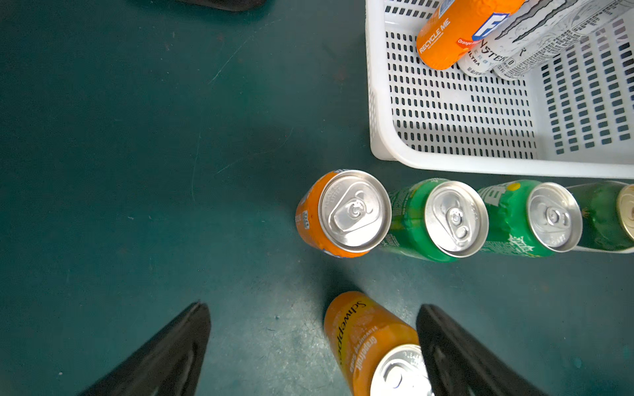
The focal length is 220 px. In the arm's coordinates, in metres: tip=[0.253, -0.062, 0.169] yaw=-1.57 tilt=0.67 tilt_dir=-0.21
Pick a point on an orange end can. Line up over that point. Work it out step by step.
Orange end can: pixel (344, 208)
Where the gripper would land: (290, 267)
Offset right in the picture: about 0.029 m
Offset up in the picture: about 0.050 m
Picture right, in the arm's axes = (cos(yaw), sin(yaw)) = (cos(-1.57), sin(-1.57)) = (0.001, -1.000)
Picture up, in the arm's axes = (-sin(yaw), cos(yaw)) = (1.000, 0.001)
Move = offset right * picture right + offset up * picture up = 0.029 * (0.001, -1.000) + 0.050 * (1.000, 0.001) = (0.050, -0.029) m
Goal = tip + move = (0.253, -0.062) + (0.050, -0.029) = (0.303, -0.091) m
Distance to move = sqrt(0.050^2 + (-0.029)^2) = 0.058 m
Lined up before the move (within 0.02 m)? 0.058 >= 0.02, so no
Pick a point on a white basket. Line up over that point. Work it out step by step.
White basket: pixel (551, 124)
Where the gripper would land: (290, 267)
Offset right in the picture: about 0.372 m
Offset up in the picture: about 0.180 m
Picture right, in the arm's axes = (cos(yaw), sin(yaw)) = (cos(-1.57), sin(-1.57)) = (0.001, -1.000)
Picture up, in the arm's axes = (-sin(yaw), cos(yaw)) = (1.000, 0.001)
Move = offset right * picture right + offset up * picture up = 0.372 * (0.001, -1.000) + 0.180 * (1.000, 0.001) = (0.180, -0.372) m
Goal = tip + move = (0.253, -0.062) + (0.180, -0.372) = (0.433, -0.434) m
Distance to move = sqrt(0.180^2 + (-0.372)^2) = 0.413 m
Lined up before the move (within 0.02 m)? 0.413 >= 0.02, so no
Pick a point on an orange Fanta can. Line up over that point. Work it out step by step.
Orange Fanta can: pixel (463, 21)
Where the gripper would land: (290, 267)
Offset right in the picture: about 0.182 m
Offset up in the picture: about 0.252 m
Picture right, in the arm's axes = (cos(yaw), sin(yaw)) = (cos(-1.57), sin(-1.57)) = (0.001, -1.000)
Picture up, in the arm's axes = (-sin(yaw), cos(yaw)) = (1.000, 0.001)
Move = offset right * picture right + offset up * picture up = 0.182 * (0.001, -1.000) + 0.252 * (1.000, 0.001) = (0.252, -0.182) m
Goal = tip + move = (0.253, -0.062) + (0.252, -0.182) = (0.505, -0.244) m
Distance to move = sqrt(0.252^2 + (-0.182)^2) = 0.311 m
Lined up before the move (within 0.02 m)? 0.311 >= 0.02, so no
